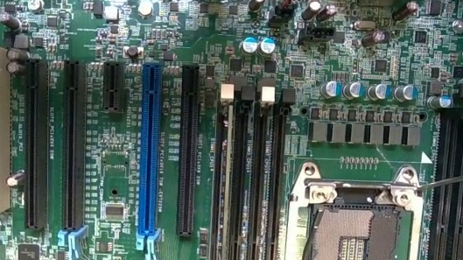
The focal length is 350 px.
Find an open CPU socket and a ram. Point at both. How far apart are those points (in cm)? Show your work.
Open CPU socket: at (356, 253), depth ≈ 19.4 cm
Ram: at (227, 179), depth ≈ 18.7 cm
Difference across the image ≈ 8.6 cm
Depth difference = 19.4 - 18.7 = 0.7 cm
Straight-line distance = sqrt(difference across the image^2 + depth difference^2) = sqrt(8.6^2 + 0.7^2) = 8.6 cm
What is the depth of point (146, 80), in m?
0.179
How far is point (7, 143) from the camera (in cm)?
18.3
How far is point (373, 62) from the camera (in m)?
0.188
